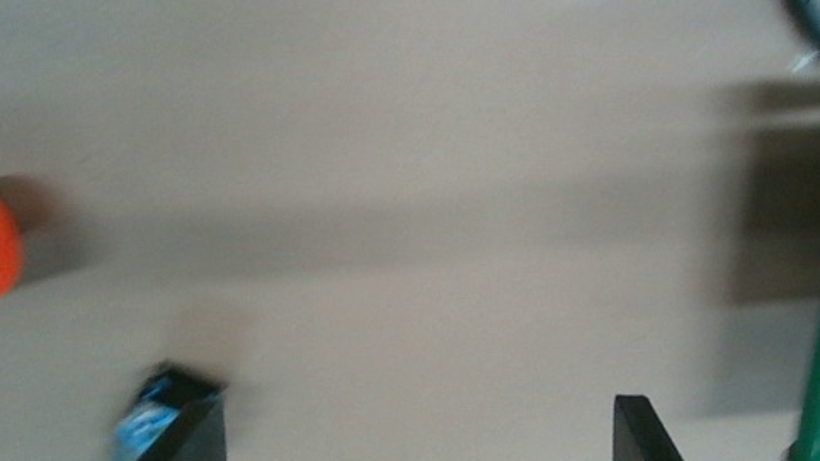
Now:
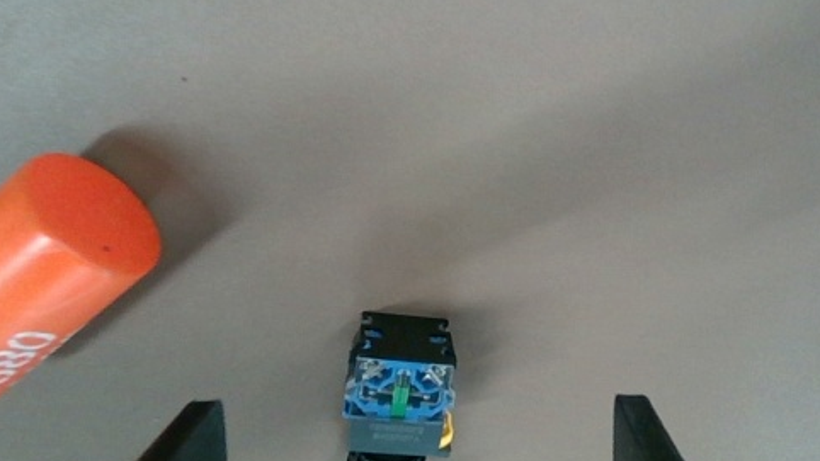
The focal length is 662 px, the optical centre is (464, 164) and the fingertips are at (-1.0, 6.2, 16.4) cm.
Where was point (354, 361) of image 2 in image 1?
[140, 400]
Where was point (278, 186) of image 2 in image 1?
[129, 251]
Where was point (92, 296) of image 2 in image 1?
out of view
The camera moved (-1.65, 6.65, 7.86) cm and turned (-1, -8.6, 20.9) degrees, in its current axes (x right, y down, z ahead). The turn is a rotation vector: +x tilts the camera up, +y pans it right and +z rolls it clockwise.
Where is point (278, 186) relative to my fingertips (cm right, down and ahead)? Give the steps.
Match in image 1: (129, 251)
Lens distortion: small
Corrected for the turn = (129, 251) rotated by (1, 8.6, -20.9) degrees = (291, 325)
Disparity in y = 325 - 186 = 139 px
Pixels from centre = 325 - 164 = 161 px
Depth = (focal length * move down - pixels from centre * move ahead) / disparity = (662 * 6.65 - 161 * 7.86) / 139 = (4402.3 - 1265.46) / 139 = 3136.84 / 139 = 22.6 cm
Right of the camera = (x - centre x) * depth / focal length = (278 - 464) * 22.6 / 662 = -6.3 cm
Down from the camera = (y - centre y) * depth / focal length = (186 - 164) * 22.6 / 662 = 0.8 cm
From the fingertips = (right, down, depth) - fingertips = (-6.3, 0.8, 22.6) - (-1.0, 6.2, 16.4) = (-5.3, -5.4, 6.2) cm
Between the fingers? no
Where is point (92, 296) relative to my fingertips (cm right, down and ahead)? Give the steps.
Match in image 1: out of view, so can't triangulate
Depth: about 18.7 cm
Right of the camera = (x - centre x) * depth / focal length = (92 - 464) * 18.7 / 662 = -10.5 cm
Down from the camera = (y - centre y) * depth / focal length = (296 - 164) * 18.7 / 662 = 3.7 cm
From the fingertips = (right, down, depth) - fingertips = (-10.5, 3.7, 18.7) - (-1.0, 6.2, 16.4) = (-9.5, -2.5, 2.3) cm
Between the fingers? no
